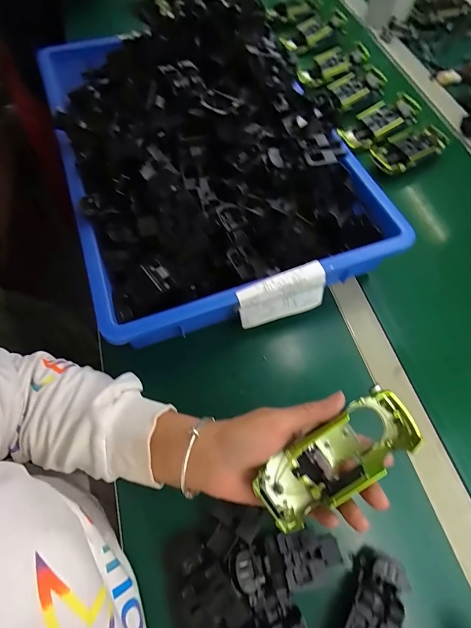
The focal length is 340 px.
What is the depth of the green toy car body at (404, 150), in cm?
55.7
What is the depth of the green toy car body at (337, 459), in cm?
28.0
